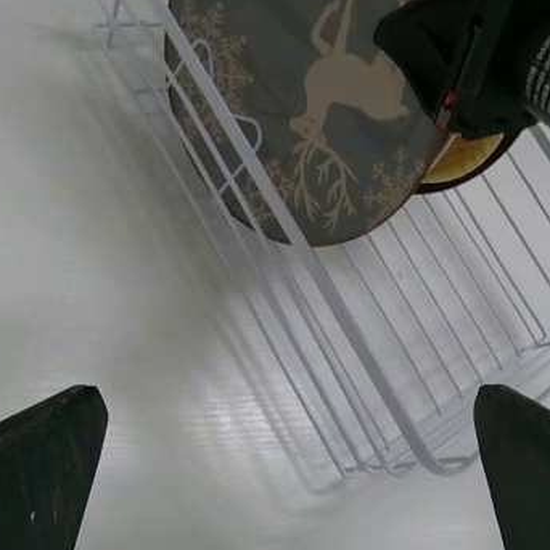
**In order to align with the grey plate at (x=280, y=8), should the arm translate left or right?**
left

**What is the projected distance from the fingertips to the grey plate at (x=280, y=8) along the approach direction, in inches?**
about 11.5 in

